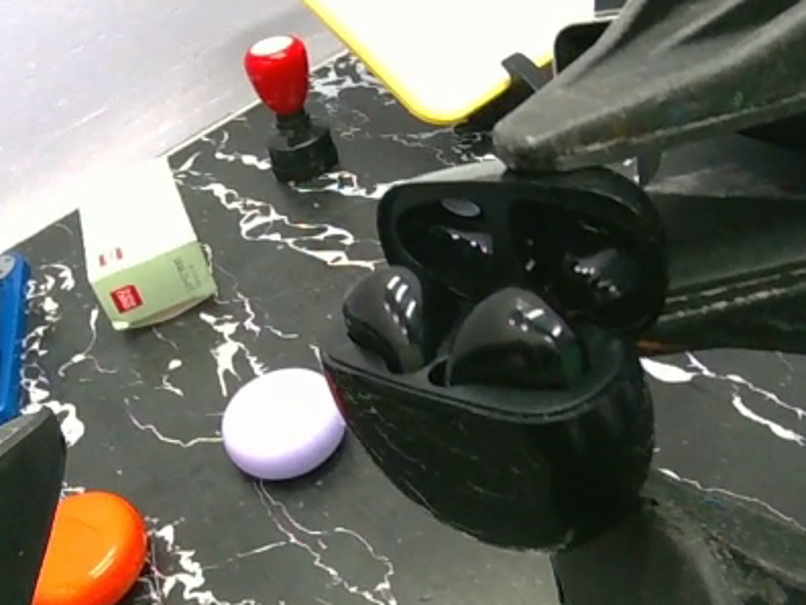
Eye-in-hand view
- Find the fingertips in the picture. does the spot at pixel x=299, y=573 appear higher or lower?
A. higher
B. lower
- B
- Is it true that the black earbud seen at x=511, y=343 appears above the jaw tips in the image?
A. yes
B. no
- A
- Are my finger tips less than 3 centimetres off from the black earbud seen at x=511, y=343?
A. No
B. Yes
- A
